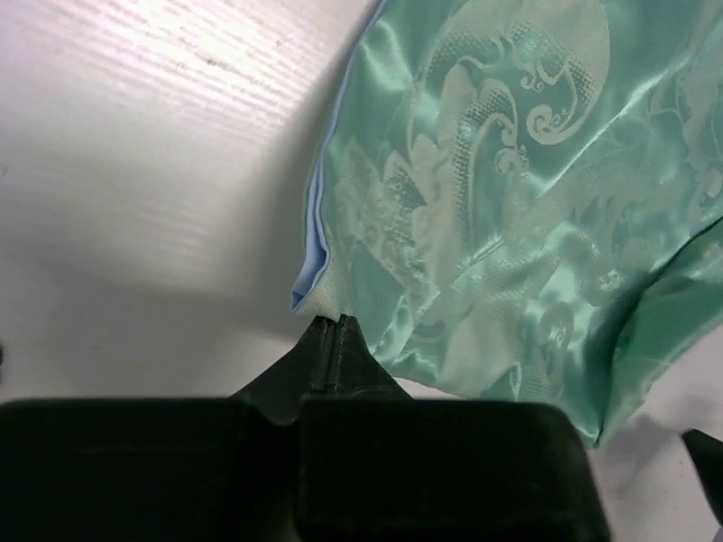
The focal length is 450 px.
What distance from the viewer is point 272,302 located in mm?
193

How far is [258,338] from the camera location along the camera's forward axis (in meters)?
0.195

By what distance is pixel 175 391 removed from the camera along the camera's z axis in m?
0.186

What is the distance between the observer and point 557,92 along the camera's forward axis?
0.219 m

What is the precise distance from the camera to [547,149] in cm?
23.1

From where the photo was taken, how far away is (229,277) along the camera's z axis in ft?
0.592

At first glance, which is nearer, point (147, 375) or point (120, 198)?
point (120, 198)

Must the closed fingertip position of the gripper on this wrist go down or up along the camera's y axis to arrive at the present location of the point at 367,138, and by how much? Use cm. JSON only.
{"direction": "up", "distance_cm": 7.4}

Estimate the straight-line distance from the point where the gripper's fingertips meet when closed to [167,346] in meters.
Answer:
0.076

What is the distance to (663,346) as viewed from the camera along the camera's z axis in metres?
0.311

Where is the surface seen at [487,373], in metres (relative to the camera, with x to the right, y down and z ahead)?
(0.083, 0.061, 0.273)

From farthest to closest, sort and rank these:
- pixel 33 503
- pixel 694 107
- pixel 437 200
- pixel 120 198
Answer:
pixel 694 107
pixel 437 200
pixel 120 198
pixel 33 503

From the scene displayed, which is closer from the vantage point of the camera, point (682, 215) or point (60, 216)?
point (60, 216)

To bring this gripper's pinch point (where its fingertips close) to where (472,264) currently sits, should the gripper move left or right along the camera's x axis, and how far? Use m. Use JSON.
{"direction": "right", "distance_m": 0.070}

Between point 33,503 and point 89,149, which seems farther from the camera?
point 89,149

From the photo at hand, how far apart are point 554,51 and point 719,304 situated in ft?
0.739

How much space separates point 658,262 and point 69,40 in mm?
363

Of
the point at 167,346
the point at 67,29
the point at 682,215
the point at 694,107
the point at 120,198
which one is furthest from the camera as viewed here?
the point at 682,215

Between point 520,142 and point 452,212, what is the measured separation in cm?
5.0

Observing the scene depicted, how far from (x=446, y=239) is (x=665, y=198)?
0.182 meters

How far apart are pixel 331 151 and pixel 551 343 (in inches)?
8.26

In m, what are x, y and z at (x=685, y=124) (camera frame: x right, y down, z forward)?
(0.210, -0.095, 0.277)

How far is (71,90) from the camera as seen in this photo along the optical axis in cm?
13.8

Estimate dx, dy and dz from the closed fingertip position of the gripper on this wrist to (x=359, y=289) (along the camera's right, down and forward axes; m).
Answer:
(0.008, -0.010, 0.056)

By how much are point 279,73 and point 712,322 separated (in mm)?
331

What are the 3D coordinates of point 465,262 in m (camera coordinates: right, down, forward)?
(0.060, -0.007, 0.236)

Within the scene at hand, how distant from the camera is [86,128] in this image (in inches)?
5.61
